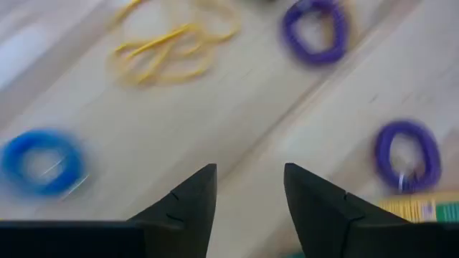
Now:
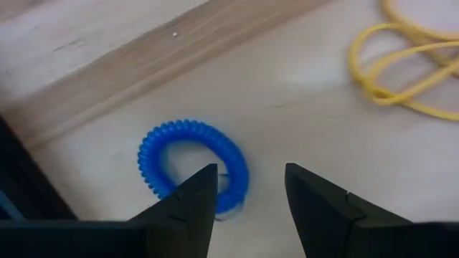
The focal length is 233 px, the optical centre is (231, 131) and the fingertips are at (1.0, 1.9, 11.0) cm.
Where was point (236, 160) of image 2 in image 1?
[68, 150]
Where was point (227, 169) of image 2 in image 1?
[64, 157]
